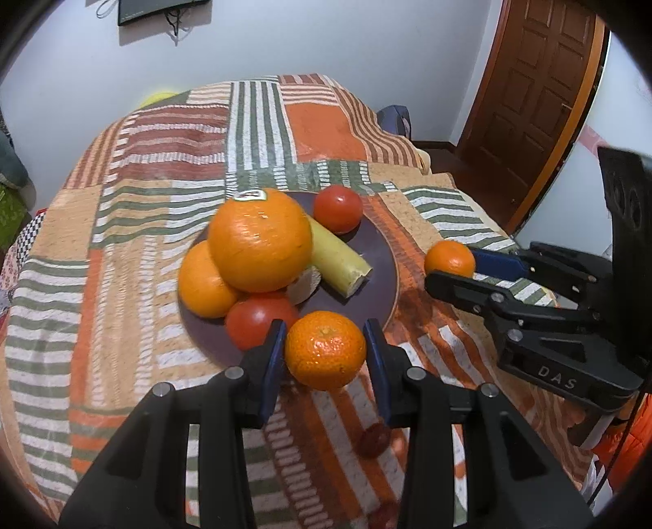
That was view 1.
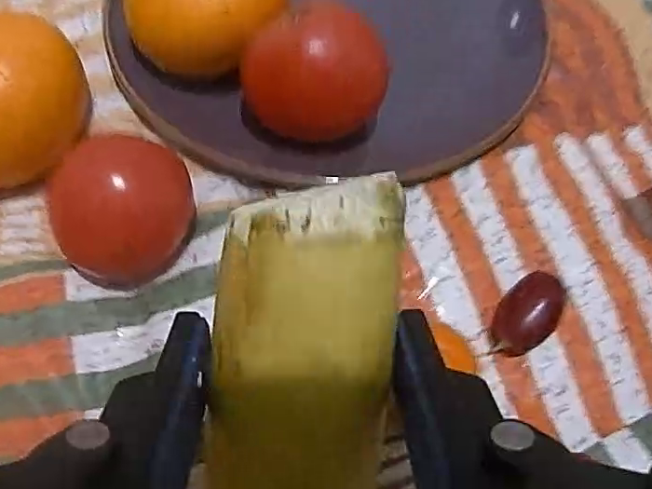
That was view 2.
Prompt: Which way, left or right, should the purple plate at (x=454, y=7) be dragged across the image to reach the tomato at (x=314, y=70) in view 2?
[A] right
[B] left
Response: B

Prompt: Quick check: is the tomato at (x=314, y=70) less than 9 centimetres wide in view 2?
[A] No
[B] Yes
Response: B

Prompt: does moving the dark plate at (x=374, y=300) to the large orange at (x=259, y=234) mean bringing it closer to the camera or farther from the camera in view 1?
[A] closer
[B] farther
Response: A

